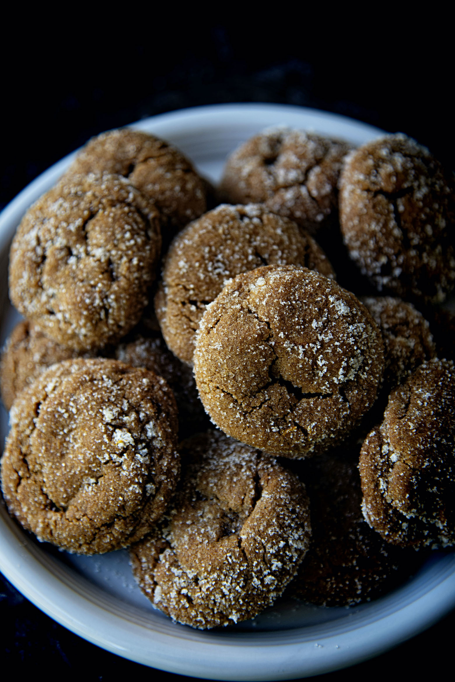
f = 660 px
**How wide is the round cookie at (224, 535) where the fingers would close on it?**
2.4 inches

